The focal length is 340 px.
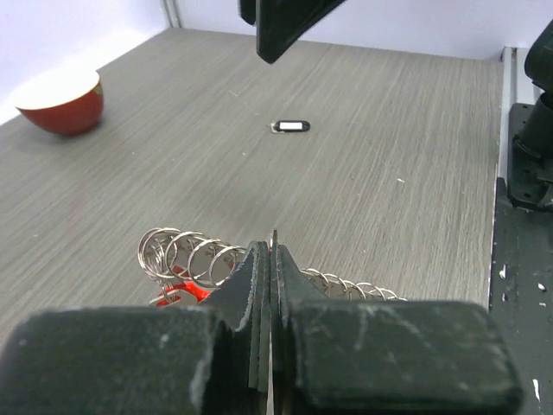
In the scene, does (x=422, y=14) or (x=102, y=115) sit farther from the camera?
(x=422, y=14)

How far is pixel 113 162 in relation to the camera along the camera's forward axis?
0.45 metres

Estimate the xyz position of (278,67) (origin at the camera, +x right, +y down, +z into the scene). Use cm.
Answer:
(0.3, -25.6, 61.0)

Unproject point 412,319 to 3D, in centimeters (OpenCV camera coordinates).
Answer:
(1.3, 1.1, 3.3)

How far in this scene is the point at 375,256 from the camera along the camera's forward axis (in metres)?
0.31

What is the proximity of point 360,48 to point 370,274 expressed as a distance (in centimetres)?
50.5

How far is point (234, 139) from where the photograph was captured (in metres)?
0.46

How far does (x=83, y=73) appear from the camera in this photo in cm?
51.2

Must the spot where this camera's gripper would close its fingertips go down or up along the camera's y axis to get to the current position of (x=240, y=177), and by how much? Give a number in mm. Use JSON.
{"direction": "up", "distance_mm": 56}

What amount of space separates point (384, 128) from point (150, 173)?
30.9 centimetres

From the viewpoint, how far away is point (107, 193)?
1.325 feet

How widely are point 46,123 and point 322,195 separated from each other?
1.273 feet

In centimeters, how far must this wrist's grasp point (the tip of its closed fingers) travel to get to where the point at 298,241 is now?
18.4

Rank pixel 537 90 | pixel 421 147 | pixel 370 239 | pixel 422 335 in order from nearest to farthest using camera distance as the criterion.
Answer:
pixel 422 335
pixel 370 239
pixel 421 147
pixel 537 90

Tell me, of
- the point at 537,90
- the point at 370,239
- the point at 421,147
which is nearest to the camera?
the point at 370,239

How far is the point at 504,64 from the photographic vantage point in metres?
0.56

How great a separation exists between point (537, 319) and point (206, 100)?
1.624 ft

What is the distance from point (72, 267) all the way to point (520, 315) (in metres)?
0.40

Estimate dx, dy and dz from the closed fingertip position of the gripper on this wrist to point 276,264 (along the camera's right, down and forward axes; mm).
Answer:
(3, 0, -35)

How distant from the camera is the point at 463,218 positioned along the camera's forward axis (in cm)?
33.6

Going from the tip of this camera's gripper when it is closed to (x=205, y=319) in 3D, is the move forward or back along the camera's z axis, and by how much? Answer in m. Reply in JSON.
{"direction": "back", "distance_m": 0.116}

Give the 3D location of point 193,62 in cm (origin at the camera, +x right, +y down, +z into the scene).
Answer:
(-16.3, -28.3, 65.3)

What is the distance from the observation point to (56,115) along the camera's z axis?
449 millimetres

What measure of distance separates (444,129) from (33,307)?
0.50 metres

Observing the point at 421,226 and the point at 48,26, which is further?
the point at 48,26

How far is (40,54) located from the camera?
595 millimetres

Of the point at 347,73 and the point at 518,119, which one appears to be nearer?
the point at 518,119
